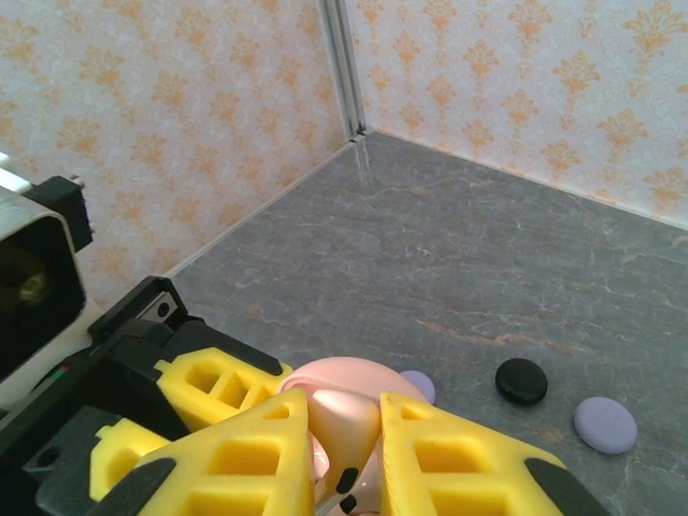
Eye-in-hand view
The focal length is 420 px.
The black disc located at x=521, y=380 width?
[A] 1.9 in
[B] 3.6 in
A

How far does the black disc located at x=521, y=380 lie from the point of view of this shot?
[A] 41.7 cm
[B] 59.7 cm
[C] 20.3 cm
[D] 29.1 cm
A

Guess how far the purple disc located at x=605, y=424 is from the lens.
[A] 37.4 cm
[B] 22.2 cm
A

